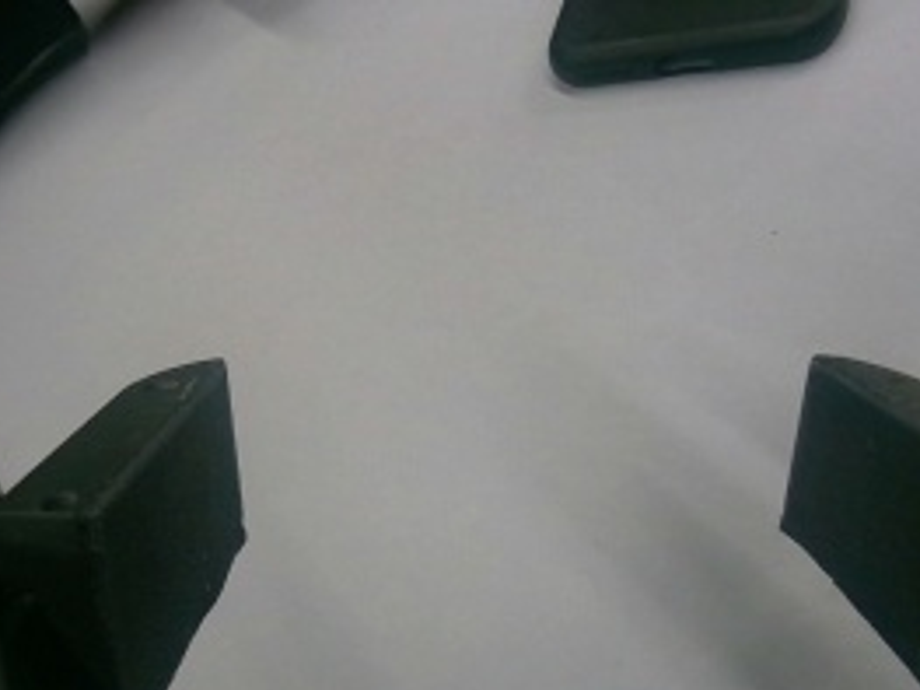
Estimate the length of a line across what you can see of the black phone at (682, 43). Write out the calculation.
Physical span ≈ 7.3 cm
Endpoints: (550, 43), (830, 43)
Span in the image = 830 − 550 = 280 px
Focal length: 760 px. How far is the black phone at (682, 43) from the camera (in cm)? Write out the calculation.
Depth = focal length × physical span / span in the image = 760 × 7.3 / 280 = 19.8 cm
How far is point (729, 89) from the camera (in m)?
0.195
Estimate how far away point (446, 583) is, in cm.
16.0
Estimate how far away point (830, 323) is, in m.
0.154
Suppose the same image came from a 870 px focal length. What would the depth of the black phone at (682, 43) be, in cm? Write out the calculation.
Depth = focal length × physical span / span in the image = 870 × 7.3 / 280 = 22.7 cm
